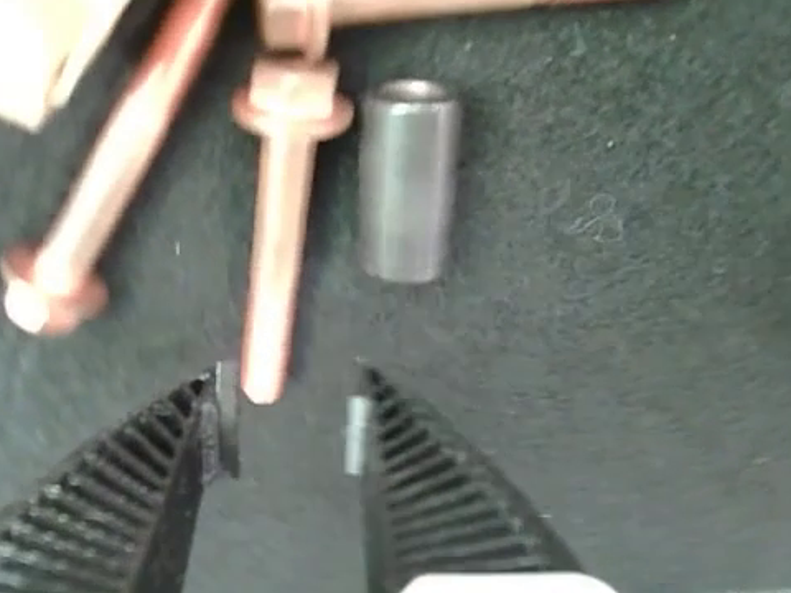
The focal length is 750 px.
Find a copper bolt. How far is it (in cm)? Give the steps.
Position in the image: (55, 290)
Edge pixels: (23, 327), (225, 14)
Span in the image = sqrt((225 - 23)^2 + (327 - 14)^2) = 373 px
Physical span: about 6.6 cm
Depth = focal length * physical span / span in the image = 750 * 6.6 / 373 = 13.3 cm
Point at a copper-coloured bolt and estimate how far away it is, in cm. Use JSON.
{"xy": [290, 102], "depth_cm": 11.8}
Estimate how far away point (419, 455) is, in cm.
10.0
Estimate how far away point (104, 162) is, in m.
0.123
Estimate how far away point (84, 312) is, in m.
0.142
